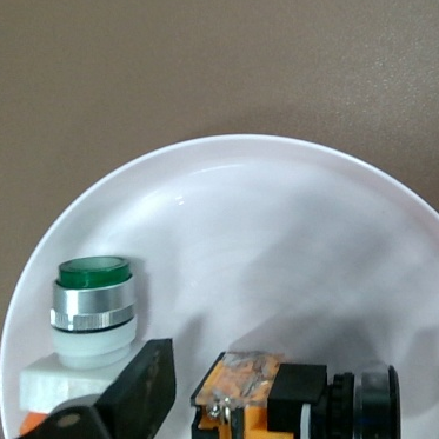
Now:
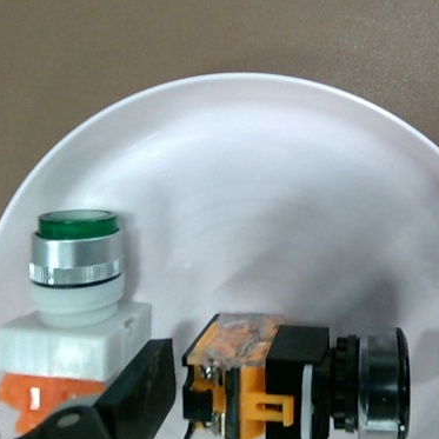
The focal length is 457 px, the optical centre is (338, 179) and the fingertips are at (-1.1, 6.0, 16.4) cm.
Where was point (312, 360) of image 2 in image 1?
[310, 400]
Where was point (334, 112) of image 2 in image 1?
[326, 166]
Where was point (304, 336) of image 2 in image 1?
[303, 374]
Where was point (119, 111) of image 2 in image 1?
[130, 170]
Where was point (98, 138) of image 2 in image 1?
[112, 192]
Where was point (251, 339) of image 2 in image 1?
[254, 378]
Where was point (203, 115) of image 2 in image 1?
[207, 170]
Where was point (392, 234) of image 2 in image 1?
[382, 274]
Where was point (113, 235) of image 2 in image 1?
[126, 282]
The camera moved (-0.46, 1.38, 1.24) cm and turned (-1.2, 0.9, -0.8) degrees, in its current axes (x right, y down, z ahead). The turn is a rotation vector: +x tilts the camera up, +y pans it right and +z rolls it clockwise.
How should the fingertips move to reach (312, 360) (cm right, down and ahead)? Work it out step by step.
Same point in image 1: (310, 400)
Lens distortion: small
With the camera's turn undone = (310, 400) rotated by (1.2, -0.9, 0.8) degrees = (300, 388)
Disparity in y = 388 - 360 = 28 px
Pixels from centre = 388 - 179 = 209 px
Depth = (focal length * move down - pixels from centre * move ahead) / disparity = (457 * 1.38 - 209 * 1.24) / 28 = (630.66 - 259.16) / 28 = 371.5 / 28 = 13.3 cm
Right of the camera = (x - centre x) * depth / focal length = (312 - 338) * 13.3 / 457 = -0.8 cm
Down from the camera = (y - centre y) * depth / focal length = (360 - 179) * 13.3 / 457 = 5.3 cm
From the fingertips = (right, down, depth) - fingertips = (-0.8, 5.3, 13.3) - (-1.1, 6.0, 16.4) = (0.3, -0.7, -3.1) cm
Between the fingers? maybe
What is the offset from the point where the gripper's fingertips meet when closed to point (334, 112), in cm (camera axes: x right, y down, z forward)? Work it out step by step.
Same point in image 1: (326, 166)
Lens distortion: small
With the camera's turn undone = (326, 166) rotated by (1.2, -0.9, 0.8) degrees = (319, 156)
Disparity in y = 156 - 112 = 44 px
Pixels from centre = 156 - 179 = -23 px
Depth = (focal length * move down - pixels from centre * move ahead) / disparity = (457 * 1.38 - (-23) * 1.24) / 44 = (630.66 - (-28.52)) / 44 = 659.18 / 44 = 15.0 cm
Right of the camera = (x - centre x) * depth / focal length = (334 - 338) * 15.0 / 457 = -0.1 cm
Down from the camera = (y - centre y) * depth / focal length = (112 - 179) * 15.0 / 457 = -2.2 cm
From the fingertips = (right, down, depth) - fingertips = (-0.1, -2.2, 15.0) - (-1.1, 6.0, 16.4) = (1.0, -8.2, -1.4) cm
Between the fingers? no
